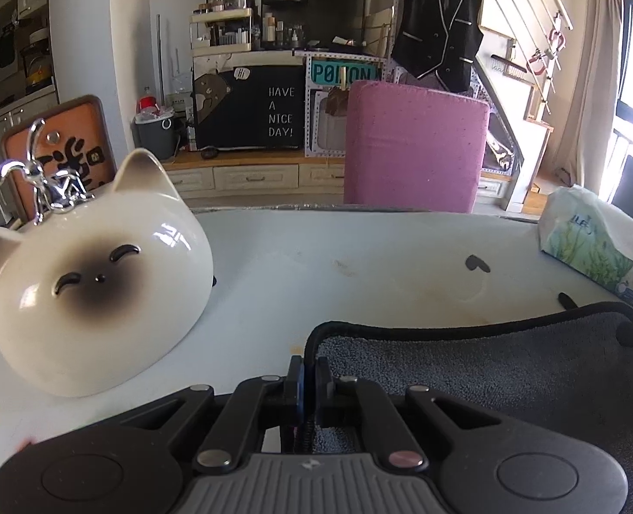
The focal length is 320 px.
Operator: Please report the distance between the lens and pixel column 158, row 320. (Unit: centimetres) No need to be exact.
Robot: 17
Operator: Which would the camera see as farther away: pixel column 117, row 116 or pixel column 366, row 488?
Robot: pixel column 117, row 116
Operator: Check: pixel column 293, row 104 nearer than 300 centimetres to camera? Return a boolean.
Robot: True
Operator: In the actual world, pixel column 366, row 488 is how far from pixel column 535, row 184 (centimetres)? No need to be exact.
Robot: 250
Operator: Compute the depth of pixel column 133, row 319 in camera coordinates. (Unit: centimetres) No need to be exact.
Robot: 16
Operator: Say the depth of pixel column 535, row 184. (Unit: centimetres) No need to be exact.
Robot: 190
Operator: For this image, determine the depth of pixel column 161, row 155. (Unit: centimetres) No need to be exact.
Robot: 168
